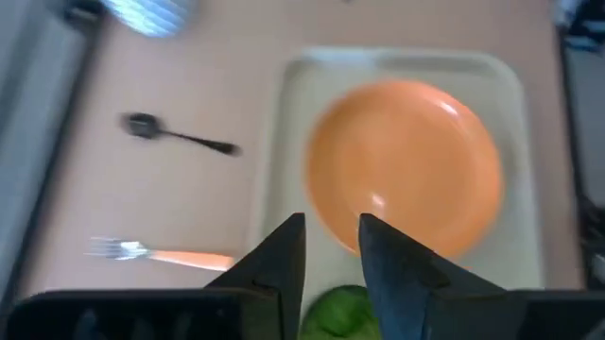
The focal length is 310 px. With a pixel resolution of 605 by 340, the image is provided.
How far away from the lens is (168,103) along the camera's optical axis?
494mm

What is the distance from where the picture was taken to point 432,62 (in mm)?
486

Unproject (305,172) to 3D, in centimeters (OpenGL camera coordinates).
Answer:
(0.0, 0.2, -41.3)

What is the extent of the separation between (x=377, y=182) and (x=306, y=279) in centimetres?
16.3

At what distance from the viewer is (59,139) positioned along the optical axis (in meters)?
0.484

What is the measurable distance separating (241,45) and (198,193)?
0.260 metres

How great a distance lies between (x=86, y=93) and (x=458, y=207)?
60.7cm

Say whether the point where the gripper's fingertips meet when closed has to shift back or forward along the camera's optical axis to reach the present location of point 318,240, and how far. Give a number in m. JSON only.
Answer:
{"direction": "forward", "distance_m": 0.310}

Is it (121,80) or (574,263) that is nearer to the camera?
(574,263)

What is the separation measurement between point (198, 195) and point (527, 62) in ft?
1.803

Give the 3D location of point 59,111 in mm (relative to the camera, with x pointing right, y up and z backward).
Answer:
(-400, 101, -492)

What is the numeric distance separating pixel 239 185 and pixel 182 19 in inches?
12.27

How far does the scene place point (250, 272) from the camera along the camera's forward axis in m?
0.064

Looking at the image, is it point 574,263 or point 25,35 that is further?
point 25,35

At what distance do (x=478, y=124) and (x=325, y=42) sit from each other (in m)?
0.270

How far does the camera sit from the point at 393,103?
440 millimetres

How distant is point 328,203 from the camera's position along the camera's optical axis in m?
0.420

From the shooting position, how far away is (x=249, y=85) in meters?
0.495

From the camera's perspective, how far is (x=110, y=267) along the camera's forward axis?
427 millimetres

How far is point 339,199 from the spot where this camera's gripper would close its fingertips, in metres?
0.318

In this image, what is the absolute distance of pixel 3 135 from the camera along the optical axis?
0.463 metres

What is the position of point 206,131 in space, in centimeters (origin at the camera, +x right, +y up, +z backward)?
(-15.4, 6.6, -47.5)

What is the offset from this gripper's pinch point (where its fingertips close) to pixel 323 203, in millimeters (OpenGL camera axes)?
(15, -21, -308)

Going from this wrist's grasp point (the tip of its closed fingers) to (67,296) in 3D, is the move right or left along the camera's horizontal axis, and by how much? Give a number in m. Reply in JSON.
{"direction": "left", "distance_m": 0.037}
